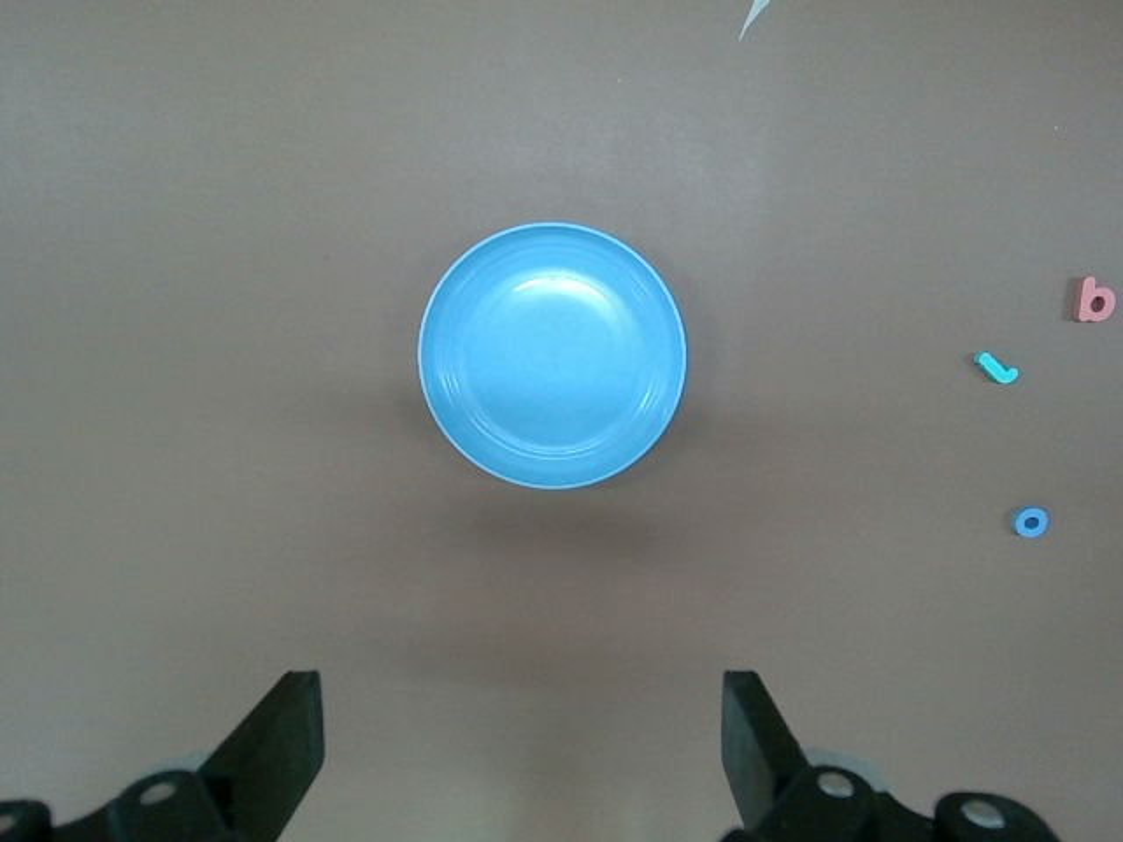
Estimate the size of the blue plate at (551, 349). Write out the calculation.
Actual size ≈ 19.7 cm
Edge pixels: (458, 260), (647, 449)
Apparent size = sqrt((647 - 458)^2 + (449 - 260)^2) = 267 px
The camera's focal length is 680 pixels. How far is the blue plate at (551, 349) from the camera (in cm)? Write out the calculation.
Depth = focal length * actual size / apparent size = 680 * 19.7 / 267 = 50.2 cm
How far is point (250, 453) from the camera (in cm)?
55.1
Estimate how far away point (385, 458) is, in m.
0.548
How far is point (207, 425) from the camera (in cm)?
54.7
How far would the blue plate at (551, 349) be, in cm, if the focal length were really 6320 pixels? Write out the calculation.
Depth = focal length * actual size / apparent size = 6320 * 19.7 / 267 = 466.3 cm
